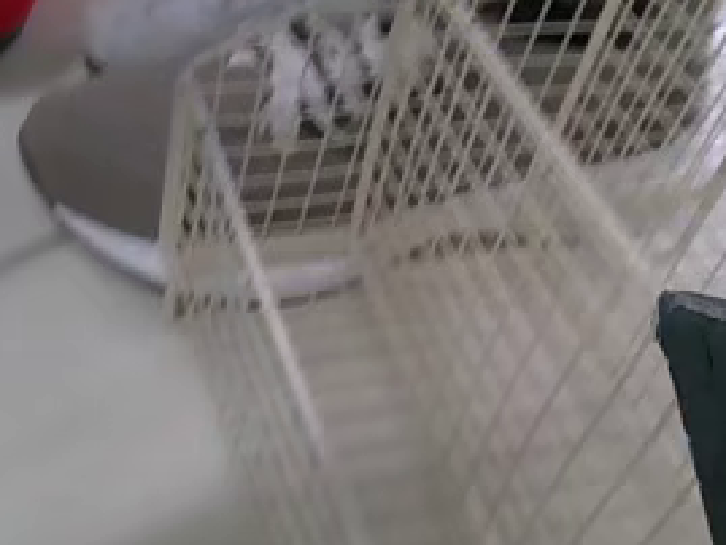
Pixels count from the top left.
Q: Verify: the spot at (344, 368) has smaller depth from the camera than the spot at (125, 12). Yes or no?
A: Yes
Q: Let me know the depth of the spot at (384, 478).
A: 32.1 centimeters
Q: How far away from the viewer does the spot at (9, 52) sit?
A: 43.7 centimeters
Q: What's the camera's distance to the spot at (457, 438)?
A: 33.6 centimeters
Q: Judge whether the spot at (95, 87) lies more than 20 centimeters away from the camera. Yes or no?
A: Yes
Q: What's the z-distance of the spot at (354, 168) from the camera?
A: 35.8 centimeters
